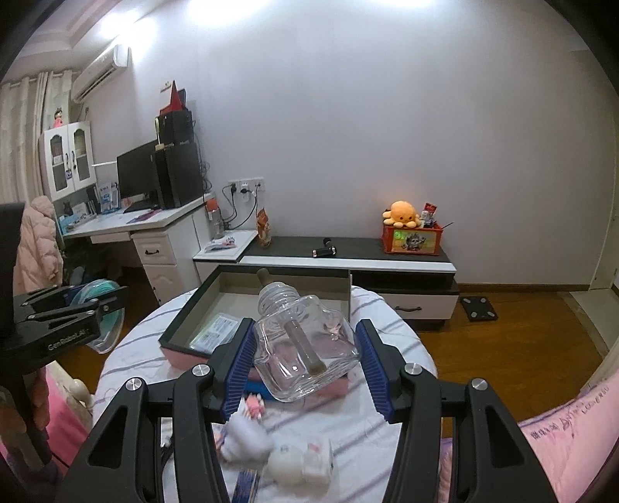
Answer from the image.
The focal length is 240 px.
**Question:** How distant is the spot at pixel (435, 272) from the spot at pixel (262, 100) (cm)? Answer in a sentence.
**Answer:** The distance separating the spot at pixel (262, 100) and the spot at pixel (435, 272) is roughly 135.5cm.

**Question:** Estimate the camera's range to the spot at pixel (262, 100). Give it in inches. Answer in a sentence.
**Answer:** The camera sees the spot at pixel (262, 100) at a depth of 44.9in.

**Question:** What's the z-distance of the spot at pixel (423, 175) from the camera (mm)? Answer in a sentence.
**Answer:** Relative to the camera, the spot at pixel (423, 175) sits at a depth of 1208mm.

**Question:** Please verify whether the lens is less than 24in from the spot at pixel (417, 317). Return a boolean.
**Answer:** False

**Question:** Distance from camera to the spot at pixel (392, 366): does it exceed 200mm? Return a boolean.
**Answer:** False

